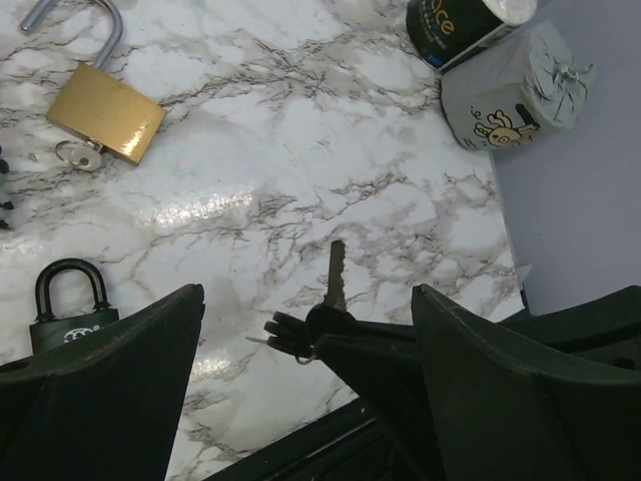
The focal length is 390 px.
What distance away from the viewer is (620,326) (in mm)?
117

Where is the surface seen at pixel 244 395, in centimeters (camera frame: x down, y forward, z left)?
(13.0, 33.8, 6.8)

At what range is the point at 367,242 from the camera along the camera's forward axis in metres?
0.413

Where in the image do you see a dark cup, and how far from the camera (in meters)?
[456, 25], 0.416 meters

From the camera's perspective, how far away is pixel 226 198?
1.129 feet

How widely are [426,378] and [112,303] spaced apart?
25.3 cm

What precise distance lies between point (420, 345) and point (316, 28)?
14.67 inches

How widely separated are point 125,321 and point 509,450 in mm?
97

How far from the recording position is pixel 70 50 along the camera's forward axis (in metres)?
0.294

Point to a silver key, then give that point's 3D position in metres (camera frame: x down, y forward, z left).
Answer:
(78, 155), at (-0.066, 0.285, 0.180)

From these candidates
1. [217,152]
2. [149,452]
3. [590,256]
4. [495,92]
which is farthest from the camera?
[590,256]

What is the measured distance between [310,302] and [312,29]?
10.94 inches

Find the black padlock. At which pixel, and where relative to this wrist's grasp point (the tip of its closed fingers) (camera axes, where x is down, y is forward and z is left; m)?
(65, 311), offset (0.029, 0.131, 0.179)

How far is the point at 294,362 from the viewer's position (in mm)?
363

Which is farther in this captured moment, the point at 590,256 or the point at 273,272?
the point at 590,256

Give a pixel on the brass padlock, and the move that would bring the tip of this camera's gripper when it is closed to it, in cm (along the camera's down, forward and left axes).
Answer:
[105,112], offset (-11.7, 13.8, 15.5)

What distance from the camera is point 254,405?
1.123 ft

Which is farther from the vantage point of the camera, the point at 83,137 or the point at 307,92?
the point at 307,92

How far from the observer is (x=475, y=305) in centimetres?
48.5

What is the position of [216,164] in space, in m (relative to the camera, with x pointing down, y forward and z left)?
(-0.070, 0.342, 0.093)

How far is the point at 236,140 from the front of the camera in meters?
0.353
